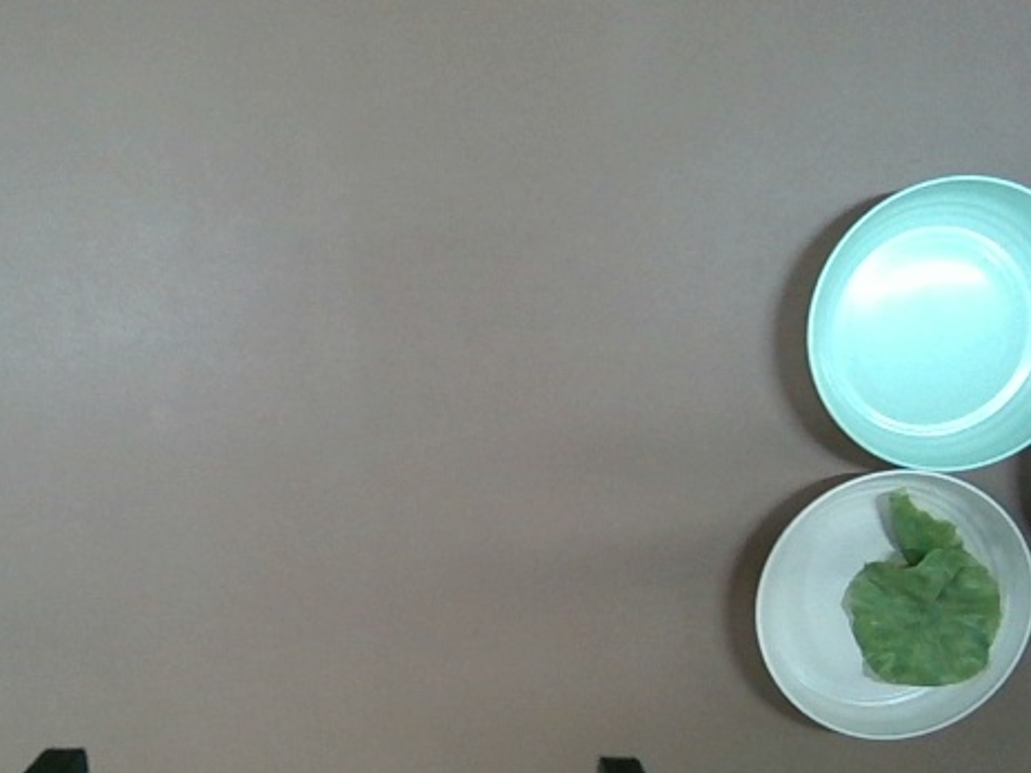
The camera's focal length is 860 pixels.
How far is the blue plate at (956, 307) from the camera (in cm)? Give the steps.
Actual size ≈ 19.6 cm
Edge pixels: (954, 178), (954, 469)
Size in pixels = 469 − 178 = 291 px
Distance from the camera = focal length × actual size / size in pixels = 860 × 19.6 / 291 = 57.9 cm
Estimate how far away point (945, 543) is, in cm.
60.1
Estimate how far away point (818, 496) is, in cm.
62.1
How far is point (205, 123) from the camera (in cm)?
58.8
